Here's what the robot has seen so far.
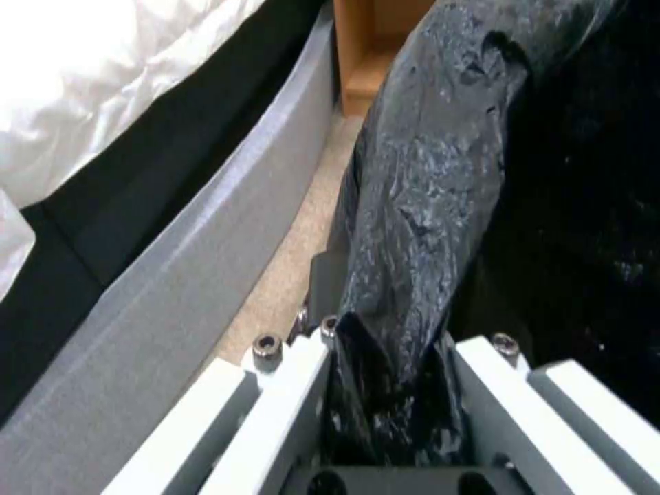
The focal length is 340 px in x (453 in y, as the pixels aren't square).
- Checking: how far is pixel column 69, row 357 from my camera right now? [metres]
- 0.392 m
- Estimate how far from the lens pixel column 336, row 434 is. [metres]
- 0.092 m
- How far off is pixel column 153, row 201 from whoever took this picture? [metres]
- 0.471 m
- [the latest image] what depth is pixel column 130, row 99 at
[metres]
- 0.384 m
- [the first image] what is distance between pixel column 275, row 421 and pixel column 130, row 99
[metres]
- 0.415 m
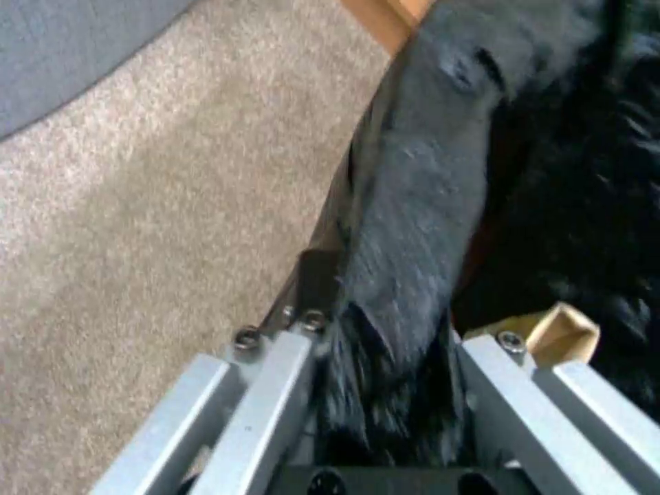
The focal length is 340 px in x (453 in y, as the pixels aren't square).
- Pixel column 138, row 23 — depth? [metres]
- 0.361 m
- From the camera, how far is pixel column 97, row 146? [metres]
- 0.341 m
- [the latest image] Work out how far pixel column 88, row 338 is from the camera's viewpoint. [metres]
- 0.291 m
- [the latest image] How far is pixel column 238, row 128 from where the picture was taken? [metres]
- 0.398 m
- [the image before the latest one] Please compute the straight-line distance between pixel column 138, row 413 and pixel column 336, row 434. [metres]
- 0.501 m
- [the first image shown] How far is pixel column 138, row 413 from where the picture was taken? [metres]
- 0.482 m
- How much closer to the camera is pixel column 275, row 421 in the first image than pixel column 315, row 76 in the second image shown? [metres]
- 0.391 m
